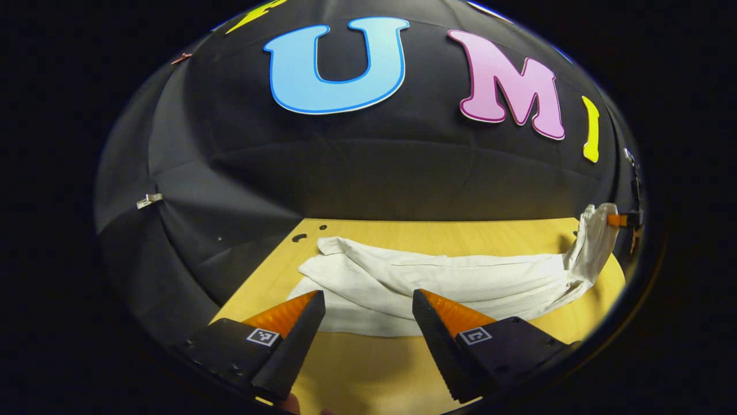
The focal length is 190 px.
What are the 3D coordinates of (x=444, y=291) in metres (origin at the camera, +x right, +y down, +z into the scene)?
(0.133, 0.161, 0.274)

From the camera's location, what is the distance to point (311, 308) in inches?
4.48

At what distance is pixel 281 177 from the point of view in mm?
450

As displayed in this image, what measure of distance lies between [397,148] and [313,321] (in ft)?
1.192

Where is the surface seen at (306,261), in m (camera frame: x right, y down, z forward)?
(-0.139, 0.130, 0.382)

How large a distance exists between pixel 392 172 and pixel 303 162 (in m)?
0.215

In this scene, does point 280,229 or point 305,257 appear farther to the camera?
point 280,229

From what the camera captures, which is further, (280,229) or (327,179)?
(280,229)

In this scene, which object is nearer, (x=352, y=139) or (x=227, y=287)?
(x=352, y=139)

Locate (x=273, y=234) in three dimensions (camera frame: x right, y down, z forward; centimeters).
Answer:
(-32.4, 9.1, 56.9)

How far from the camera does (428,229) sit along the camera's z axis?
486 mm

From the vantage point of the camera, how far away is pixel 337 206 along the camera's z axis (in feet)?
1.687

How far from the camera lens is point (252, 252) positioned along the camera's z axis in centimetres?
54.3

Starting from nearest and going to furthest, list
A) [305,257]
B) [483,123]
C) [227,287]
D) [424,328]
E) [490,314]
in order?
1. [424,328]
2. [490,314]
3. [483,123]
4. [305,257]
5. [227,287]

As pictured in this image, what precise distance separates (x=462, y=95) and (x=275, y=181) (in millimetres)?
512

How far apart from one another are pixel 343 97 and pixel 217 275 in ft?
2.371

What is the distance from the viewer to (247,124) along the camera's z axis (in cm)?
33.4

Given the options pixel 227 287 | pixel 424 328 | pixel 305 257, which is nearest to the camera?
pixel 424 328

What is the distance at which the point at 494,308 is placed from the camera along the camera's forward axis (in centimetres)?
21.4

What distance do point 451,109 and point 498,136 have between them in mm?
128

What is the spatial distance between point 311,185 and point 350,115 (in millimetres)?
233

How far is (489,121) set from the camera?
0.276 m

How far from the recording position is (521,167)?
330mm
